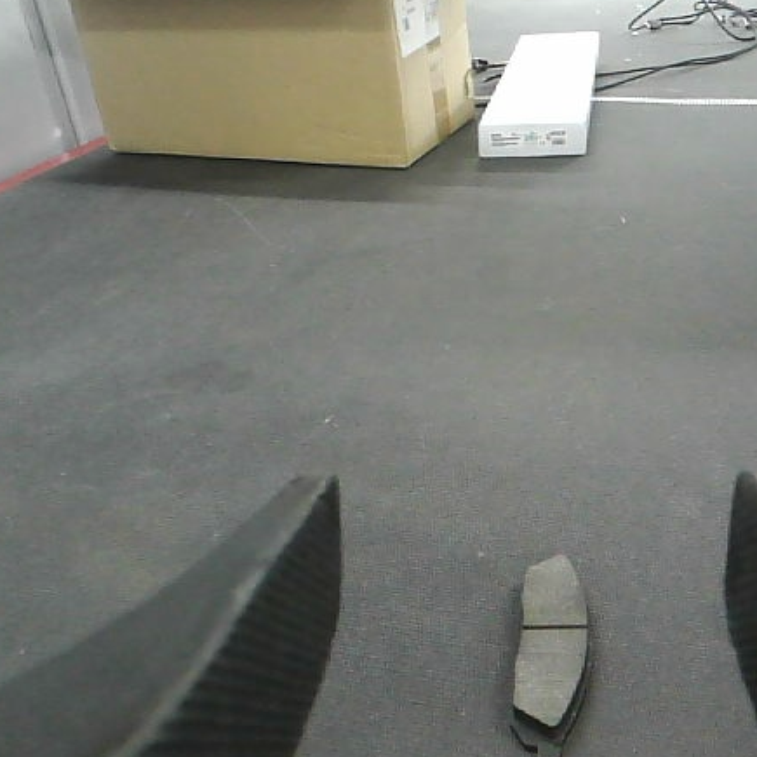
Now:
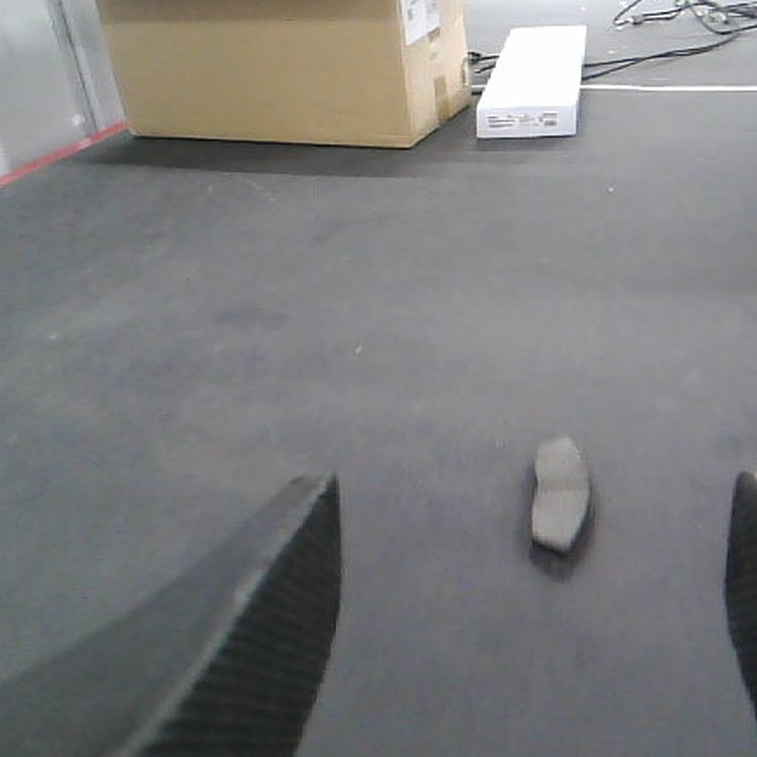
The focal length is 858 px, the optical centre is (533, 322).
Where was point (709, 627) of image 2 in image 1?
out of view
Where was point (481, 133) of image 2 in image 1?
[483, 151]
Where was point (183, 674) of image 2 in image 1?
on the gripper
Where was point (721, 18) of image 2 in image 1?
[743, 23]
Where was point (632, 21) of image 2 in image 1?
[649, 26]
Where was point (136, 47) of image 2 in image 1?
[113, 58]
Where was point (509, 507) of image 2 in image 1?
[489, 649]
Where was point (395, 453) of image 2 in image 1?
[358, 565]
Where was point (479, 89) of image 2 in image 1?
[484, 101]
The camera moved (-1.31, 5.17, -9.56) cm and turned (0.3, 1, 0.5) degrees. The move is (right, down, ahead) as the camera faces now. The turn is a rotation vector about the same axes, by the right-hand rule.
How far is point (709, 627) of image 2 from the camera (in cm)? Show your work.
Match in image 1: out of view, so can't triangulate
Estimated depth ≈ 43.5 cm
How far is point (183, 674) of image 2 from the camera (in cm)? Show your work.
Match in image 1: it moves with the camera, so can't triangulate
Estimated depth ≈ 7.1 cm
